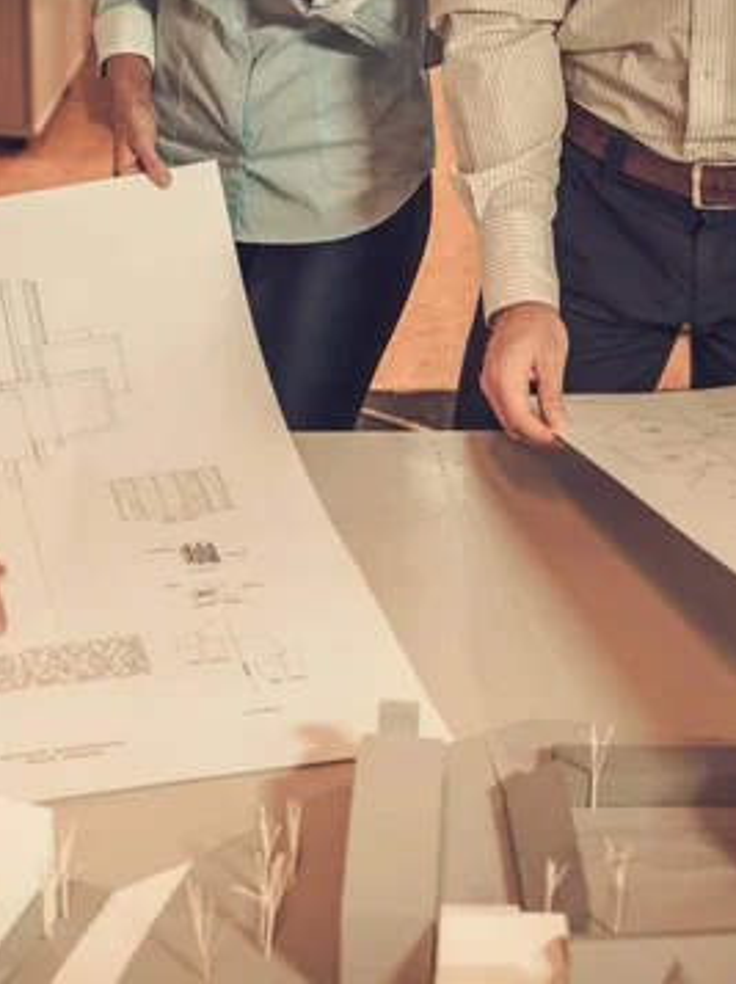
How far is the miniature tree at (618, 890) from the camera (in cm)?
91.6
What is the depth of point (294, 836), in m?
0.958
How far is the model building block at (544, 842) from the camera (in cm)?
91.0
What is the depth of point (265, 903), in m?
0.906
